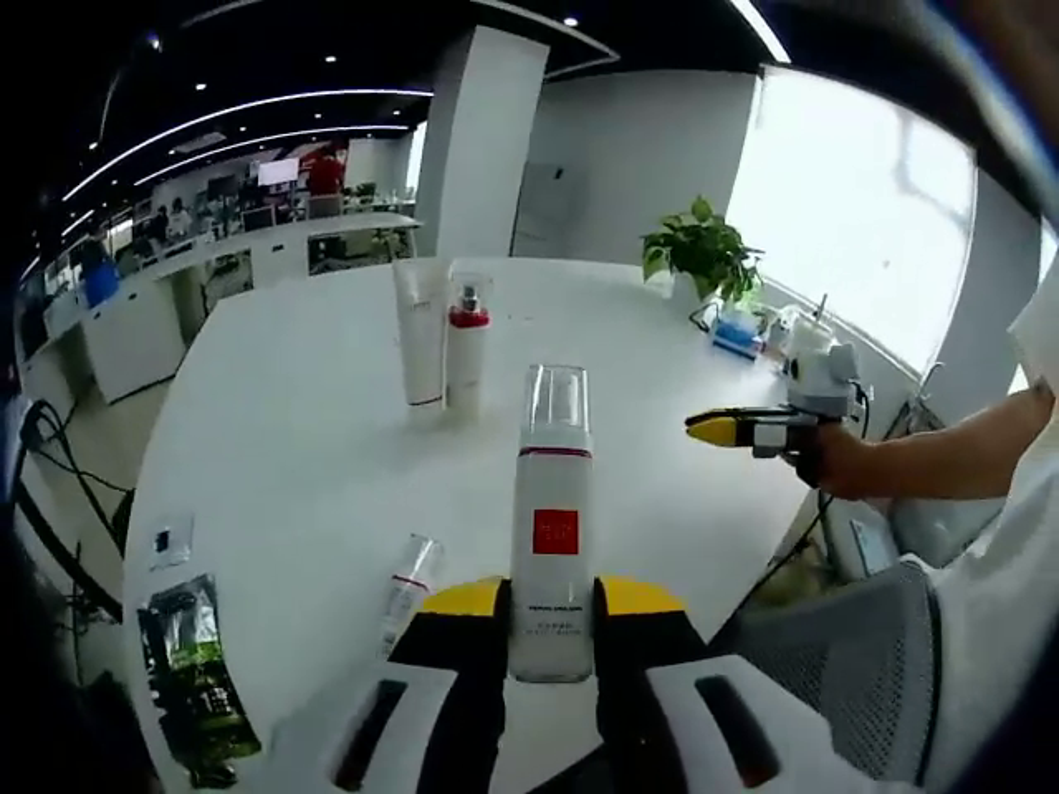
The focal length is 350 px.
With the camera at the origin and axes x right, y up, z backward, what are the coordinates of the white tube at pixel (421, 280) in centimeters? -> -11.6, 12.9, -29.5
What is the camera-relative position of the small bottle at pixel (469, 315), in centimeters, with the axes x right, y up, z backward? -> -7.6, 10.3, -33.3
position of the red label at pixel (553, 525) wrt camera, x right, y up, z backward, units centimeters? -> 0.3, -3.4, -10.9
